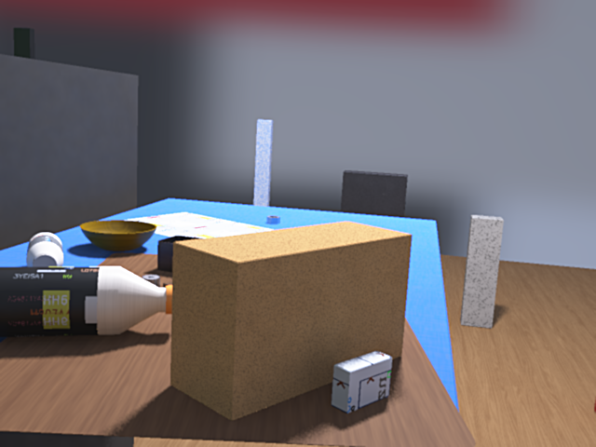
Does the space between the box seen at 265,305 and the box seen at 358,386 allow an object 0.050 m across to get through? No
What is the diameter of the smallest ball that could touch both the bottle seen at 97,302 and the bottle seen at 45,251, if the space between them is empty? 0.156 m
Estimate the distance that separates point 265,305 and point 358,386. 0.102 m
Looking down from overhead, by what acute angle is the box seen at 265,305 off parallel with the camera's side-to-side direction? 45°
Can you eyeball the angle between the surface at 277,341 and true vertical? 0°
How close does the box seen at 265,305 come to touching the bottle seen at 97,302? 0.096 m
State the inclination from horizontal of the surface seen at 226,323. 90°
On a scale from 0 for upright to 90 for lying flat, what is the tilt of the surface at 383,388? 0°
